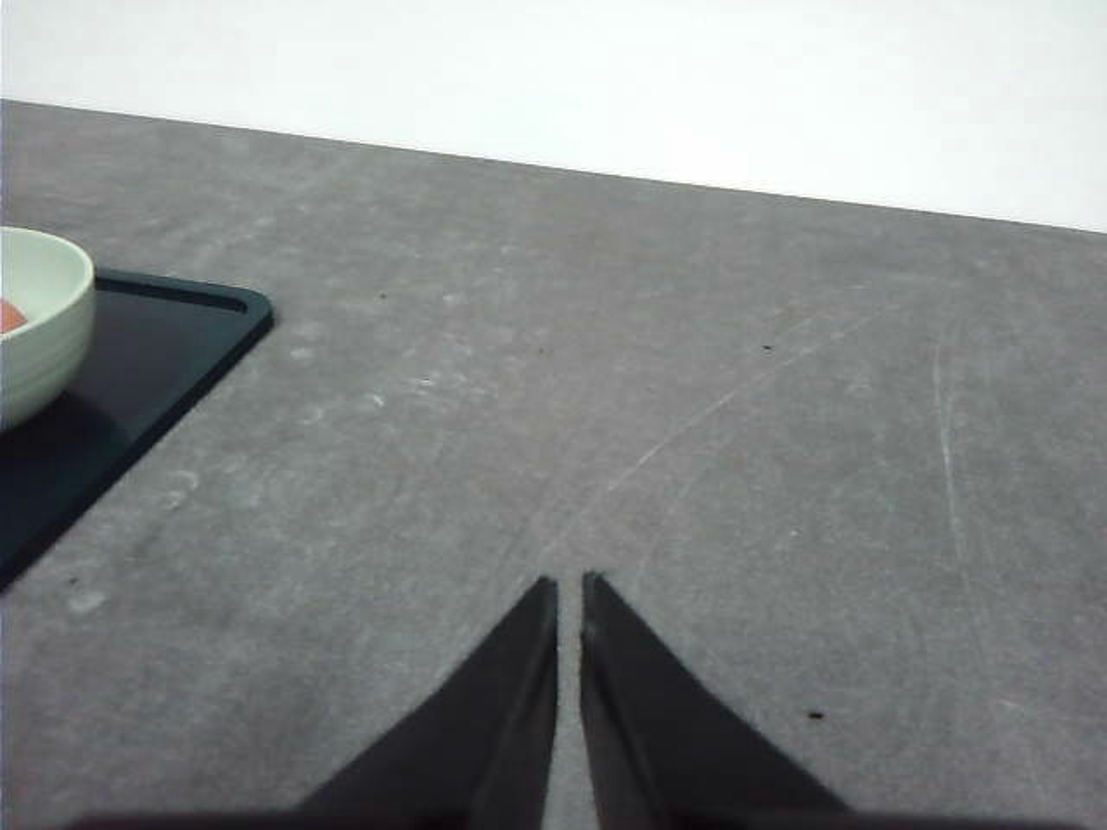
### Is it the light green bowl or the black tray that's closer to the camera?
light green bowl

